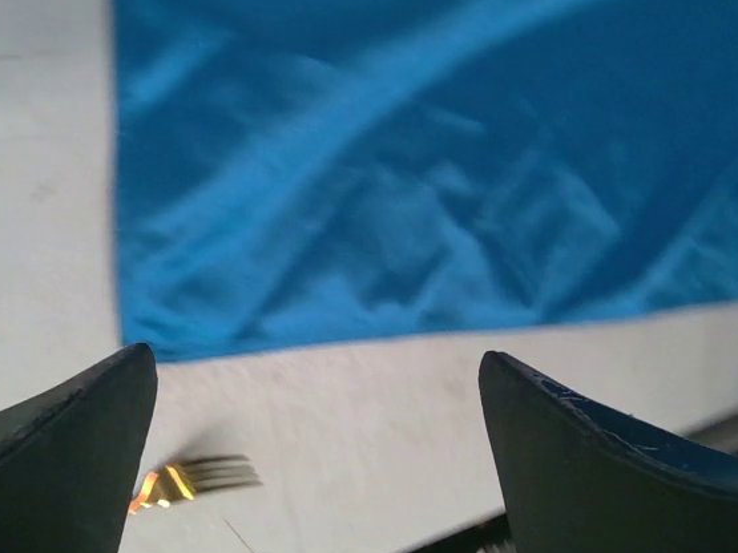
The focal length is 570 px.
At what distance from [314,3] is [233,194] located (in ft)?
0.290

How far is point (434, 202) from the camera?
0.299 metres

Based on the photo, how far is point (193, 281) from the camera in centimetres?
25.6

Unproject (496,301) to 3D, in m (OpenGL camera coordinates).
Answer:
(0.072, -0.014, -0.334)

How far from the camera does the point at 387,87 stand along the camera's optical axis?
10.64 inches

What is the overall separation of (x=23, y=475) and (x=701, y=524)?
0.089 m

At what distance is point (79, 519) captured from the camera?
0.323ft

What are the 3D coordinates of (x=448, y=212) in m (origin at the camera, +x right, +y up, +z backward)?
(0.041, 0.033, -0.304)

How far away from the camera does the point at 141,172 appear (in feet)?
0.767

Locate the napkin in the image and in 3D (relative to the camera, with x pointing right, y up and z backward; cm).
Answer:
(472, 160), at (5.2, 5.9, -30.1)

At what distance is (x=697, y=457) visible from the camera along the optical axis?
83 millimetres

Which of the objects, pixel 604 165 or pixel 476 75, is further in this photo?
pixel 604 165

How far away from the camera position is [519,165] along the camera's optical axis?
315mm

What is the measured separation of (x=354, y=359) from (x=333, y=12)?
0.168 metres

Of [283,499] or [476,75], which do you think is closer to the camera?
[476,75]

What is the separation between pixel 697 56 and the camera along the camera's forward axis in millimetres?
345

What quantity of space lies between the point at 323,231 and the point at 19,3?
0.153 meters

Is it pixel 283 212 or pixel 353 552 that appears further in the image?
pixel 353 552
